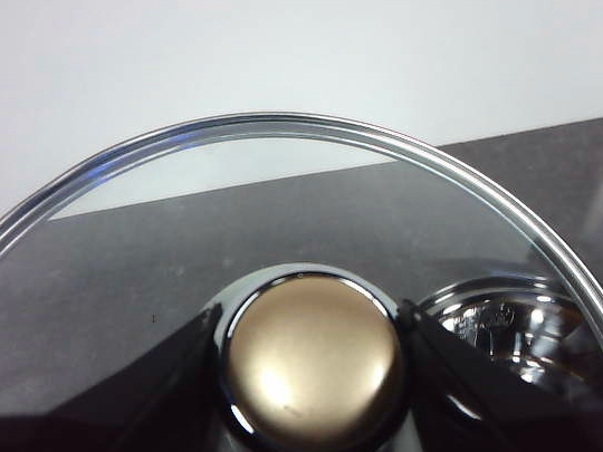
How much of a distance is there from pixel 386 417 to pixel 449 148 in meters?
0.839

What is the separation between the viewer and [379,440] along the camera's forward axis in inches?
3.84

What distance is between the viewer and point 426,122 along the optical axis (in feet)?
2.805

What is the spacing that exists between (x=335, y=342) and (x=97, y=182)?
9.6cm

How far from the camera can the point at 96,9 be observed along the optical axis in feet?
2.316

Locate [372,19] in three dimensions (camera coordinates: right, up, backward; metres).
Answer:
(0.106, 0.310, -0.754)

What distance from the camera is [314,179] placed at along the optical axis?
86.9cm

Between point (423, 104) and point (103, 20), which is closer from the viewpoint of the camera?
point (103, 20)

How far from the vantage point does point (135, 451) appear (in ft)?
0.257

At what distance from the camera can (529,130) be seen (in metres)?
0.889

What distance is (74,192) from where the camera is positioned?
156mm

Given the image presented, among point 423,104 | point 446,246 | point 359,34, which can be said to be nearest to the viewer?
point 446,246

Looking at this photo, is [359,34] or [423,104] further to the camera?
[423,104]

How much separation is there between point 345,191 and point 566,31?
0.432 m

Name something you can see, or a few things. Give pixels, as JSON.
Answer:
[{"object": "glass lid", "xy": [280, 204]}]

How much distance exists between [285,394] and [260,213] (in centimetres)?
71.2

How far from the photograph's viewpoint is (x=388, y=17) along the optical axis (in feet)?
2.479

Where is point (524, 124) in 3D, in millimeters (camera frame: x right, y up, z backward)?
(390, 178, -882)
